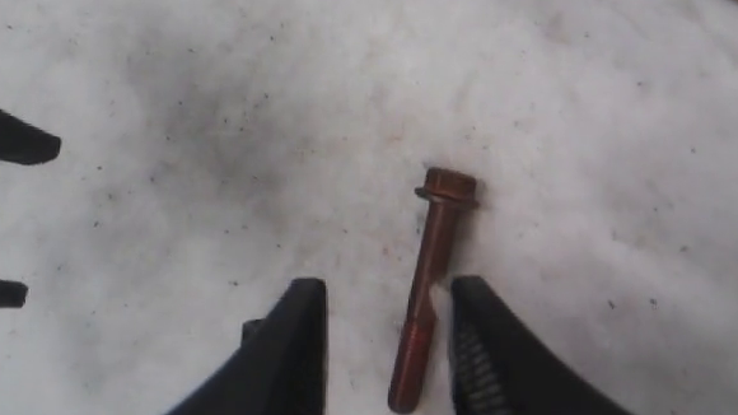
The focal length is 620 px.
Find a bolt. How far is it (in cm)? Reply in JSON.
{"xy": [426, 279], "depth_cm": 18.8}
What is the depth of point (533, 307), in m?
0.188
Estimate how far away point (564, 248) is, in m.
0.187
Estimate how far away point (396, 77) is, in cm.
20.7
